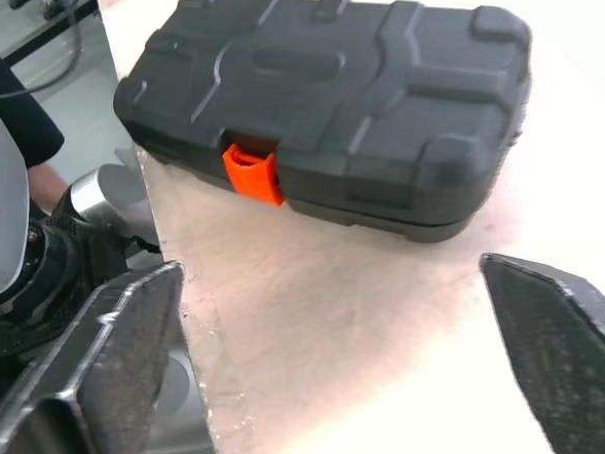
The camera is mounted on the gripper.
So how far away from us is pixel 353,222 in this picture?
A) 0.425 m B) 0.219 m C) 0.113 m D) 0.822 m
B

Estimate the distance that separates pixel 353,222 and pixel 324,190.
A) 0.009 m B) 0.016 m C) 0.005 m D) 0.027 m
D

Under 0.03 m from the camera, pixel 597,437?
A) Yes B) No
B

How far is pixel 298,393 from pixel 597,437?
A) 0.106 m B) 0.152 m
B

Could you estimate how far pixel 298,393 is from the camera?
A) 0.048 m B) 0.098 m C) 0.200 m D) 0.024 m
C

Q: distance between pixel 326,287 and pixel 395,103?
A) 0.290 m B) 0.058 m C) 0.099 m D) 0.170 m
C

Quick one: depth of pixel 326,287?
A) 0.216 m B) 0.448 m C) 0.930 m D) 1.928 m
A

